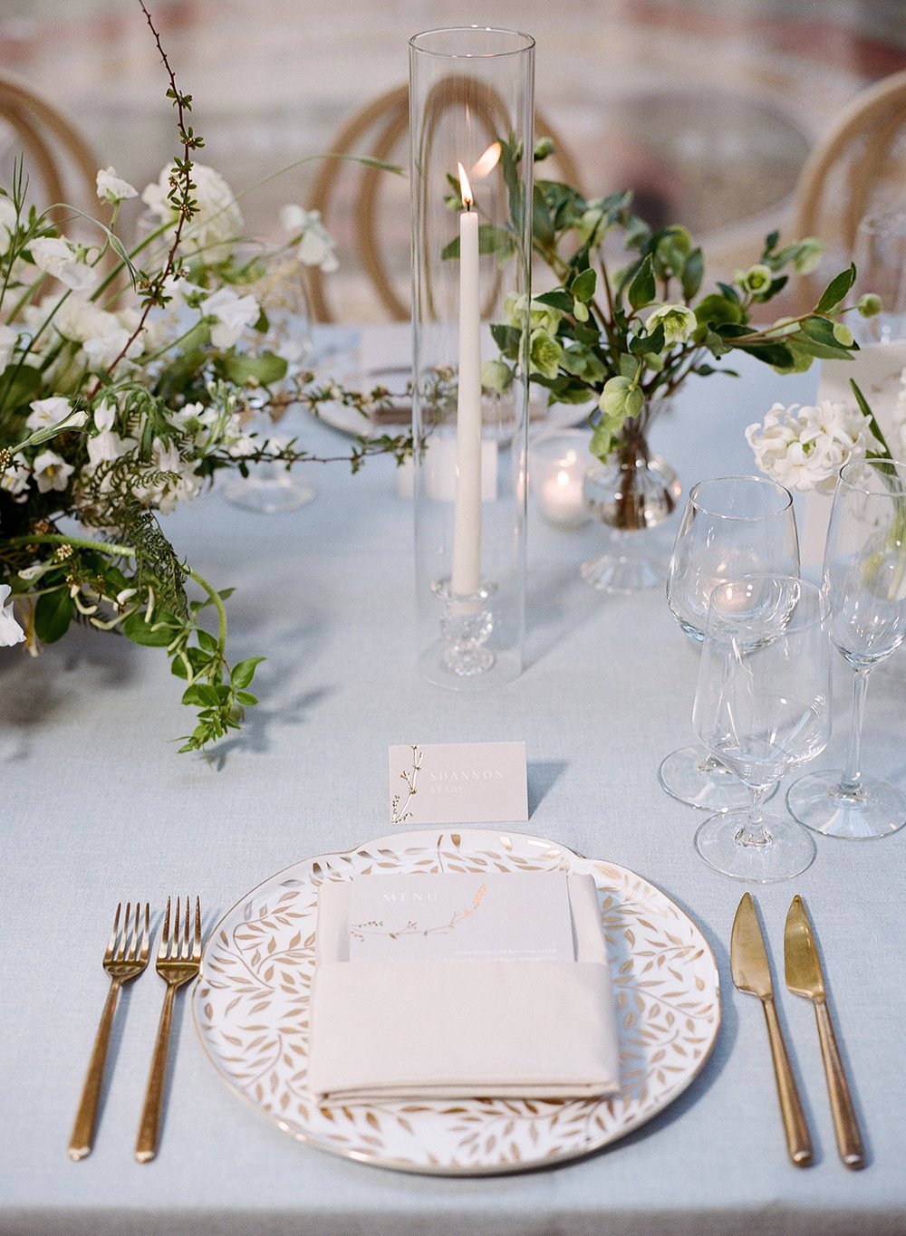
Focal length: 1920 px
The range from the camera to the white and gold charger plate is 1.0m.
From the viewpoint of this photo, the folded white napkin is 1.1m away.
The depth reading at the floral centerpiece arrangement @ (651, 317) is 1.3m.
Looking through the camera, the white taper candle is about 1.3m away.
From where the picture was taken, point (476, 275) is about 1.3m away.
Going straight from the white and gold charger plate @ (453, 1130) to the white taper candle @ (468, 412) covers 0.5m.
